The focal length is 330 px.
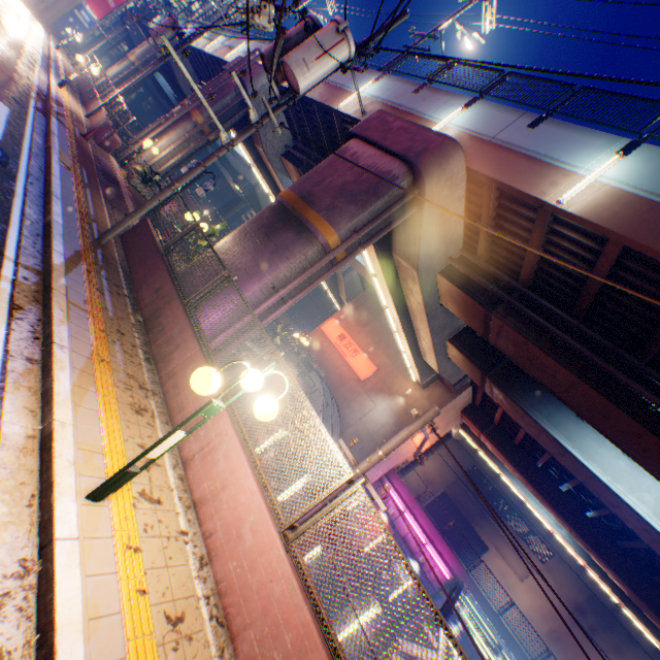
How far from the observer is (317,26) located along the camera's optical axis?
8180mm

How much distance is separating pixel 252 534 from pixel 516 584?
44.5 m

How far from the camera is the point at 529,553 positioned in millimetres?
35969

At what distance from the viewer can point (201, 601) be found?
3.87m

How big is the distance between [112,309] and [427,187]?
8386 mm

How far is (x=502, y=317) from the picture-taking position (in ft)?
34.7

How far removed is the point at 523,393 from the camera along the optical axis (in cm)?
1423

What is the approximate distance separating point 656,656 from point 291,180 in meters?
51.2

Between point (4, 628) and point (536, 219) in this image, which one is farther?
point (536, 219)

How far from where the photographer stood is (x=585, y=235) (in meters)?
8.16

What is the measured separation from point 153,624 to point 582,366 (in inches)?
420

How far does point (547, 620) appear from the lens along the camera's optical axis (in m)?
33.1

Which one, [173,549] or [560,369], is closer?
[173,549]

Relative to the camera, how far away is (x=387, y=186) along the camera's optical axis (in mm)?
9367

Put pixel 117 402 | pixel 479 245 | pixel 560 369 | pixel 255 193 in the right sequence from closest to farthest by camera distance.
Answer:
pixel 117 402 → pixel 560 369 → pixel 479 245 → pixel 255 193

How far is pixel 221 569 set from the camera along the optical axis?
4.23m

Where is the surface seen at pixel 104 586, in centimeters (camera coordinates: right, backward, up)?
(-209, -307, -238)

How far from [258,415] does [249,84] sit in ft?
65.5

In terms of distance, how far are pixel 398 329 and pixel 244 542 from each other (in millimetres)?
14015

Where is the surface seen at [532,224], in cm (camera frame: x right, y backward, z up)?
(572, -931, 298)

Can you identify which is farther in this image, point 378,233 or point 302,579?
point 378,233

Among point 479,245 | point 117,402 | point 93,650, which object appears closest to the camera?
point 93,650

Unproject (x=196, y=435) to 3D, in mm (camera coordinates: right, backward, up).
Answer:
(-2182, -5391, -1727)
